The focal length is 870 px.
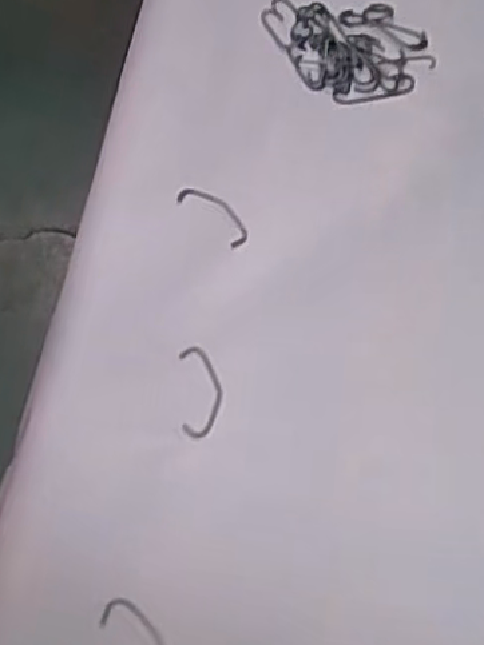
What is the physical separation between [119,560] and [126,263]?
0.147 m

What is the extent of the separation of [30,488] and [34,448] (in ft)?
0.061

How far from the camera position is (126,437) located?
0.388 m

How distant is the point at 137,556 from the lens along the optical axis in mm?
365

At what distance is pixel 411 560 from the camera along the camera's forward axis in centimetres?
37.8

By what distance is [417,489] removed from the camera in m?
0.395

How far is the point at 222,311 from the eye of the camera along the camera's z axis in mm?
428

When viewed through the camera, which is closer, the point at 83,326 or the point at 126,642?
the point at 126,642

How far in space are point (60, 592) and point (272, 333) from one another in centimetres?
15.8

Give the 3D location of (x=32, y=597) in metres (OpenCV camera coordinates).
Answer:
(-0.086, 0.113, 0.351)

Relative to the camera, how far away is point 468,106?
1.653ft

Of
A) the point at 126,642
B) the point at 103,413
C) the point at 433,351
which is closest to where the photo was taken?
the point at 126,642

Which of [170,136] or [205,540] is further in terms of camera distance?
[170,136]

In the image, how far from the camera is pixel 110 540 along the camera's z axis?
1.205ft

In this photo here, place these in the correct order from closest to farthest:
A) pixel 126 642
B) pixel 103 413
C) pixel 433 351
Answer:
pixel 126 642
pixel 103 413
pixel 433 351

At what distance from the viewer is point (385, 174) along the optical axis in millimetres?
490

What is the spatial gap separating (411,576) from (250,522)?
0.225ft

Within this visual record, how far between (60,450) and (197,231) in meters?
0.136

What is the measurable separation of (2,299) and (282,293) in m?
0.937

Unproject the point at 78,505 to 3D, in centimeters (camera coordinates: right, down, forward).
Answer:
(-7.1, 7.9, 37.2)

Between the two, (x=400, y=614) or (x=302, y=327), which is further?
(x=302, y=327)

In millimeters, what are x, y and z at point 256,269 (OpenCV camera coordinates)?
(6, -27, 449)

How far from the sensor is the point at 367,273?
461 millimetres
